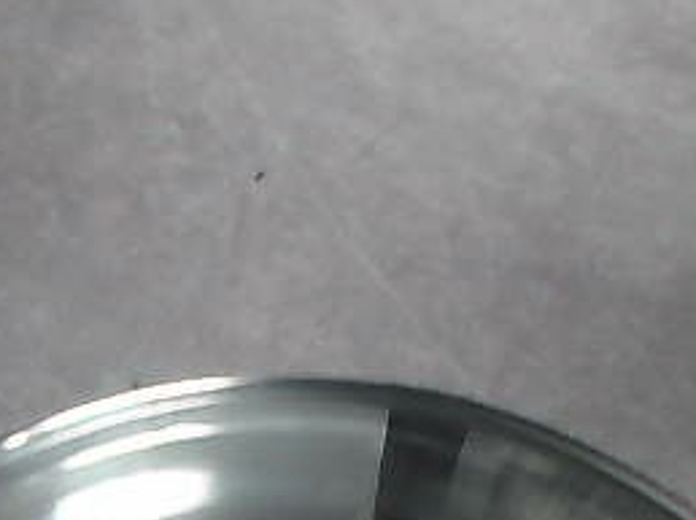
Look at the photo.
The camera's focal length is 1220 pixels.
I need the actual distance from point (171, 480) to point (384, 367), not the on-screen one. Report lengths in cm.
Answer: Around 22 cm
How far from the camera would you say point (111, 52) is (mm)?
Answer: Around 561 mm
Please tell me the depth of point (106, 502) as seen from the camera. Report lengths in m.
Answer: Around 0.19 m
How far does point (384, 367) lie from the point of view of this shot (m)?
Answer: Around 0.42 m
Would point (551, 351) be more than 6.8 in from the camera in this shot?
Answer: Yes
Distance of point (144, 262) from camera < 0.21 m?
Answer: No
